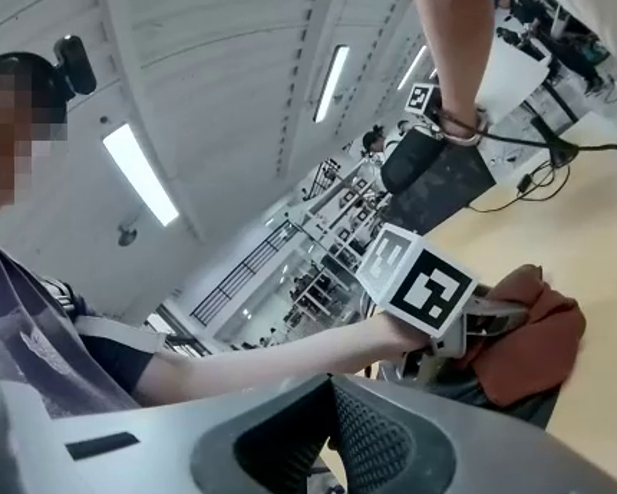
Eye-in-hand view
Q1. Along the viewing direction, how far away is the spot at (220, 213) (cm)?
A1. 341.5 cm

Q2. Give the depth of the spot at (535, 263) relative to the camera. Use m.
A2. 0.262 m

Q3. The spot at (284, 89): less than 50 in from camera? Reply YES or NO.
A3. NO

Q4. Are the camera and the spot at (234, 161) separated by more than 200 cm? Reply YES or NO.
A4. YES

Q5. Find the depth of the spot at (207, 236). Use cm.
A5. 348.9 cm

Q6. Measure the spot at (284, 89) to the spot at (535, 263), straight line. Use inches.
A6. 123.6 in

